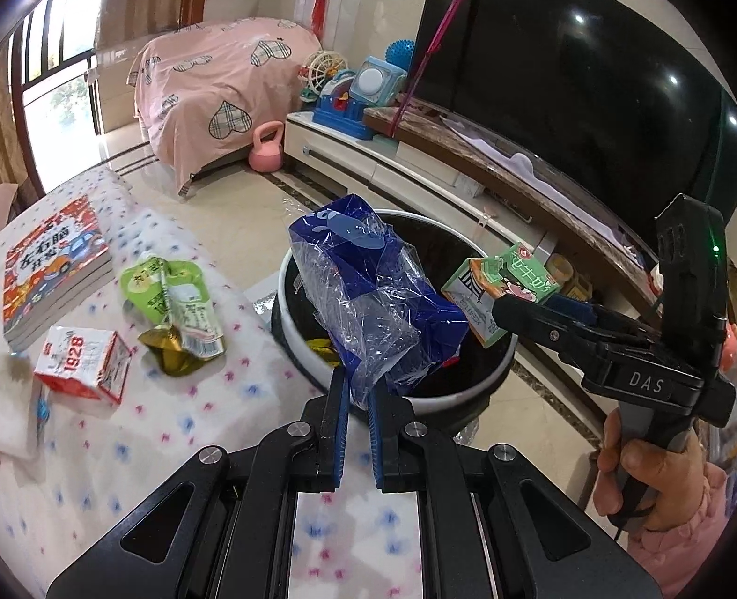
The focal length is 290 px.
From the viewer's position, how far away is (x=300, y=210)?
111.9cm

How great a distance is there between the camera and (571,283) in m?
0.721

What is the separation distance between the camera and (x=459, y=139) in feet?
2.630

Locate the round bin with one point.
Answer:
(462, 395)

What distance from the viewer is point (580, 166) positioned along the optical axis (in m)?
0.633

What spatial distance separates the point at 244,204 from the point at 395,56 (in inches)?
34.94

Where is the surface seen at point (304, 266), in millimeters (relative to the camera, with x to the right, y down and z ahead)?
(-29, -15, 128)

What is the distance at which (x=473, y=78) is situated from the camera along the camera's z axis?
0.716m

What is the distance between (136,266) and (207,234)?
34.63 inches

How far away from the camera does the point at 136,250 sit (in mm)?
223

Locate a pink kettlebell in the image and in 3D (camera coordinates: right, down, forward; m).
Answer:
(265, 147), at (-0.485, -0.732, 1.190)

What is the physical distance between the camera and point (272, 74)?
0.955m

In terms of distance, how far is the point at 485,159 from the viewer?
28.73 inches

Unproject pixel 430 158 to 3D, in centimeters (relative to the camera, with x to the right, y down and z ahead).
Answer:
(19.9, -44.6, 82.7)

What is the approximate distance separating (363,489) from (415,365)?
0.096 m

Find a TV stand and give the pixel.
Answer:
(415, 167)

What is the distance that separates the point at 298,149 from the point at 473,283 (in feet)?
4.071

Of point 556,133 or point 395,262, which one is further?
point 556,133

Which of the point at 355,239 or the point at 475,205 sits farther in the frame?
the point at 475,205

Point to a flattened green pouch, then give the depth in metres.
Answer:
[173, 302], 0.174 metres

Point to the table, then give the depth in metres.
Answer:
[134,443], 0.127 metres

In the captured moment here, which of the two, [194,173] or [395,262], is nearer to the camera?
[395,262]
